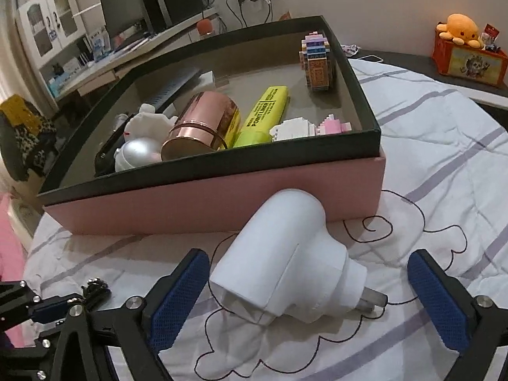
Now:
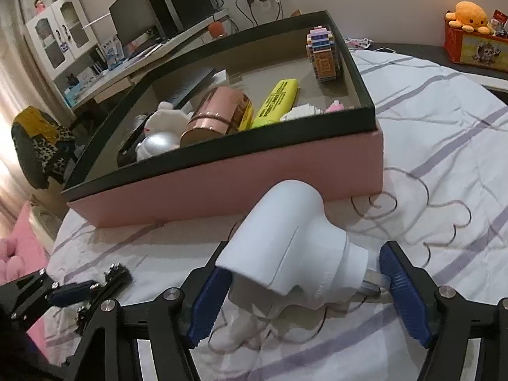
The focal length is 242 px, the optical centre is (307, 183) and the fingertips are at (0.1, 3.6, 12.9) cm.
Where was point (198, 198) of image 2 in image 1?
[180, 215]
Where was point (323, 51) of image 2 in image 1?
[318, 60]
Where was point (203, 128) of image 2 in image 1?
[186, 137]
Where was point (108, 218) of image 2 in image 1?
[84, 226]
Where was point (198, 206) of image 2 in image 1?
[179, 223]
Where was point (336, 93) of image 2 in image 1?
[327, 104]
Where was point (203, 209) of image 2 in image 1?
[184, 226]
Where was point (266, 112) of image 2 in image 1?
[254, 121]
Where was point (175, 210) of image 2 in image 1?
[154, 225]
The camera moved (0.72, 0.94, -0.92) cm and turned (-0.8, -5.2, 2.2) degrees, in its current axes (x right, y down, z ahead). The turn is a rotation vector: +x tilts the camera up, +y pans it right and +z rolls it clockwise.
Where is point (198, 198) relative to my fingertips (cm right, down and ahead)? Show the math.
In image 1: (180, 215)
Lens distortion: too large to triangulate
Estimated depth: about 13.6 cm
Right of the camera: about -6.6 cm
Down from the camera: about 0.9 cm
From the fingertips = (right, down, depth) - fingertips = (-6.6, 0.9, 13.6) - (0.1, 3.6, 12.9) = (-6.7, -2.7, 0.7) cm
Would the fingertips close on that exact spot? no
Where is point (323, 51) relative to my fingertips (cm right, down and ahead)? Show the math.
In image 1: (318, 60)
Lens distortion: too large to triangulate
Estimated depth: about 18.2 cm
Right of the camera: about 1.3 cm
Down from the camera: about -11.1 cm
From the fingertips = (right, down, depth) - fingertips = (1.3, -11.1, 18.2) - (0.1, 3.6, 12.9) = (1.2, -14.7, 5.3) cm
Would the fingertips close on that exact spot? no
